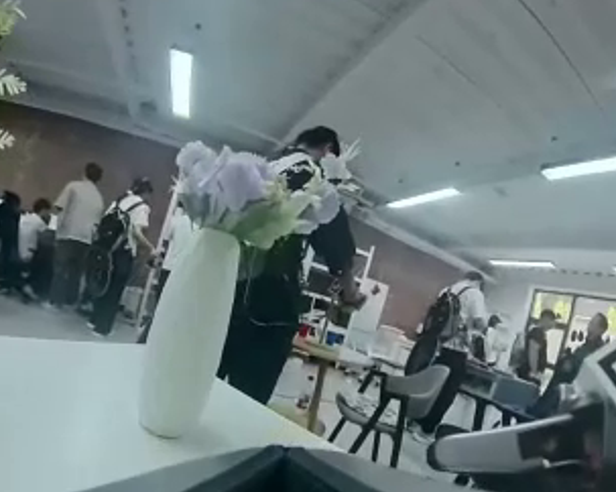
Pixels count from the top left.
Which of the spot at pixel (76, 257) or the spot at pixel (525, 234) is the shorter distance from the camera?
the spot at pixel (76, 257)

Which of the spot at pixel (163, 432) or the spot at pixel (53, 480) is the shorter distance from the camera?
the spot at pixel (53, 480)

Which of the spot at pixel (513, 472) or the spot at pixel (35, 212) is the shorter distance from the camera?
the spot at pixel (513, 472)

